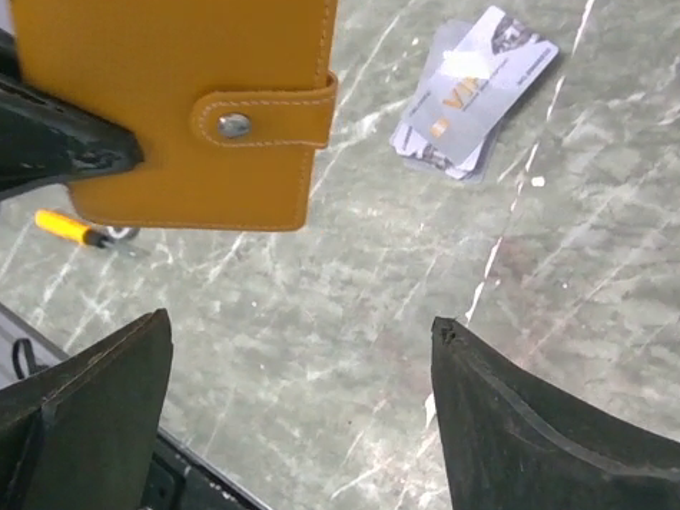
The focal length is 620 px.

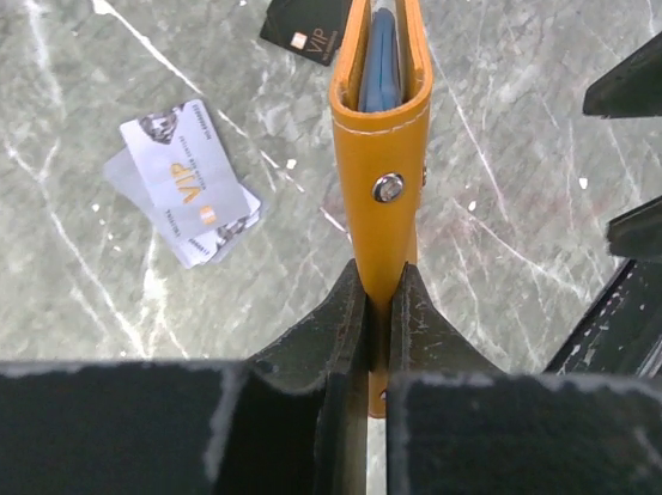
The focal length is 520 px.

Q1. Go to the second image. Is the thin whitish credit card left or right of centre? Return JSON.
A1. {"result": "left"}

